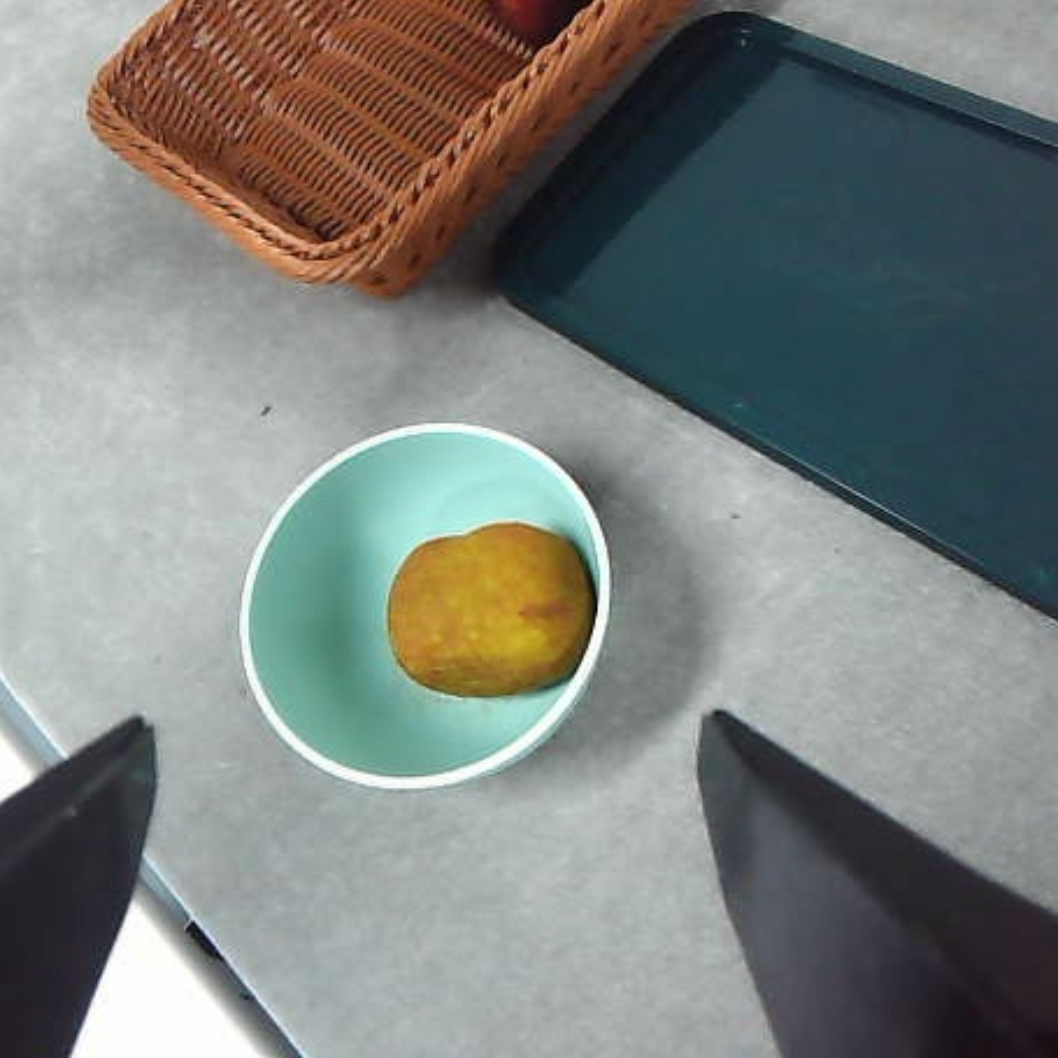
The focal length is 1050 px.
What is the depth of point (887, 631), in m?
0.33
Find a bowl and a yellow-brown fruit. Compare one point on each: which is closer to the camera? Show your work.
Bowl: at (303, 617), depth ~ 35.7 cm
Yellow-brown fruit: at (494, 608), depth ~ 32.0 cm
Compare the depths: 32.0 < 35.7
Closer to the camera: yellow-brown fruit
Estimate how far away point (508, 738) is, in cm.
35.0
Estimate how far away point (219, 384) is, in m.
0.46
